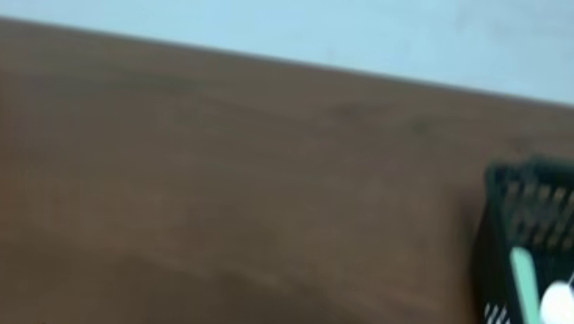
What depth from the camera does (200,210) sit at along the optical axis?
441 millimetres

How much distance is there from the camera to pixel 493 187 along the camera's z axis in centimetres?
36.3

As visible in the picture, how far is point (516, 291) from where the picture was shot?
0.292 m

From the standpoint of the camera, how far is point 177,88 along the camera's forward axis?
0.586 meters

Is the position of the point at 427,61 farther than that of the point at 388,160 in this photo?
Yes

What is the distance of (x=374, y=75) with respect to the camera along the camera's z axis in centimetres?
63.7

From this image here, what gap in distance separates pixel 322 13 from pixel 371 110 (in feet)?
0.432

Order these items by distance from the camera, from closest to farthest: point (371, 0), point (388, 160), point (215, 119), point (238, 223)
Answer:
point (238, 223) → point (388, 160) → point (215, 119) → point (371, 0)

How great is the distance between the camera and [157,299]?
37.0 cm

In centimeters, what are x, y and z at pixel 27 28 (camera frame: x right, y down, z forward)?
(-33.6, -17.2, 67.5)

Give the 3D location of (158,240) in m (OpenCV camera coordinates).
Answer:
(-0.103, 0.063, 0.413)

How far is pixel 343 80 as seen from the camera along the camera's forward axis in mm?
625

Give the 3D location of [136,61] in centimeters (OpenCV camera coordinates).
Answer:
(-18.1, -12.1, 62.6)

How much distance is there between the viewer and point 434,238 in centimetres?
43.2

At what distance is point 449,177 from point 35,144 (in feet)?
1.320

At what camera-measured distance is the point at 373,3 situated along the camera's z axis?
58.7 centimetres

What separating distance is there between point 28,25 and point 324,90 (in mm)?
402

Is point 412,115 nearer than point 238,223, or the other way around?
point 238,223

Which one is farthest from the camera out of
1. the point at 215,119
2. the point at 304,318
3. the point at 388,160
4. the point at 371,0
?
the point at 371,0

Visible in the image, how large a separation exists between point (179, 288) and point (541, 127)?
1.453 feet

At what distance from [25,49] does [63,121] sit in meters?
0.172

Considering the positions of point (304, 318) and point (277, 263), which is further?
point (277, 263)

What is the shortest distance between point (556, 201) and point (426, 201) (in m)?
0.114
